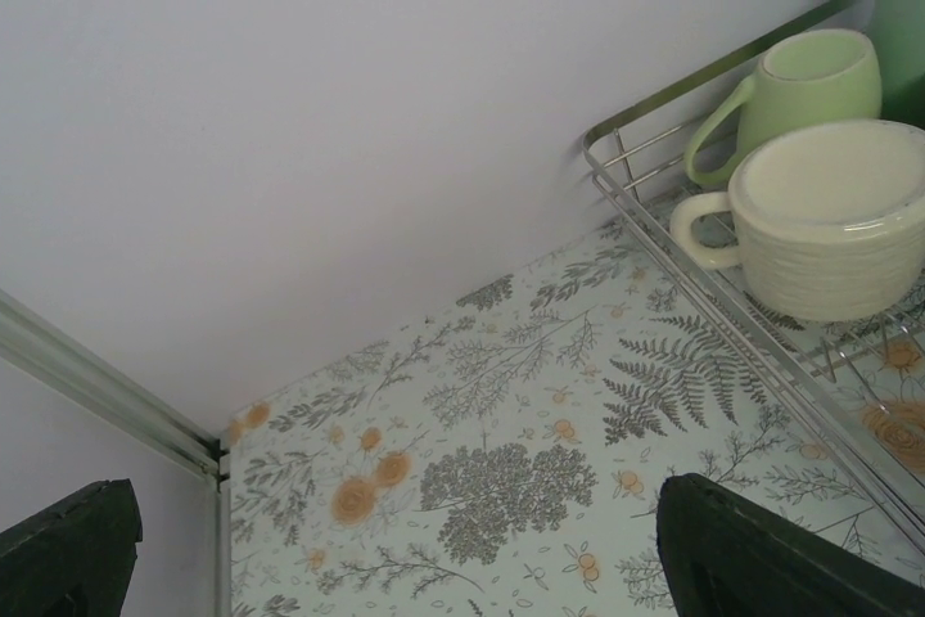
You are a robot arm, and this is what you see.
Prompt: Suppose the picture is rotated 270 degrees clockwise. Is the cup then in the top or bottom half?
Response: top

Prompt: If a hand at the photo's centre retreats from the cup, does it go left or right?
Response: left

Prompt: If you stood opposite the camera facing the lens, which side is the pale green mug on, left or right?
Response: left

Prompt: If you had to nudge the pale green mug out of the gripper's reach, which direction, right or left, in the camera frame would you nudge it?
Response: right

